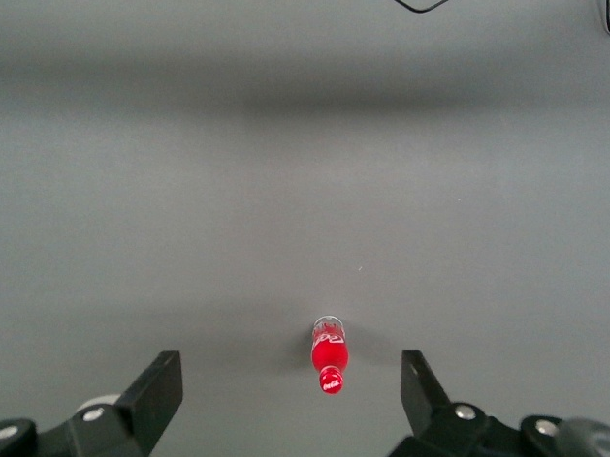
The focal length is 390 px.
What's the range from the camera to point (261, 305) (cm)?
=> It's about 64.2 cm away.
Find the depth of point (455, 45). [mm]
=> Maybe 600 mm.
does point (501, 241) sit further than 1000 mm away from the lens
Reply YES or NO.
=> NO
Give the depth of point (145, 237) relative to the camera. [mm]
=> The depth is 638 mm.
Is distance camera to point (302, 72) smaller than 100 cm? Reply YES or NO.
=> YES
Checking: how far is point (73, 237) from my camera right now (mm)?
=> Point (73, 237) sits about 641 mm away.
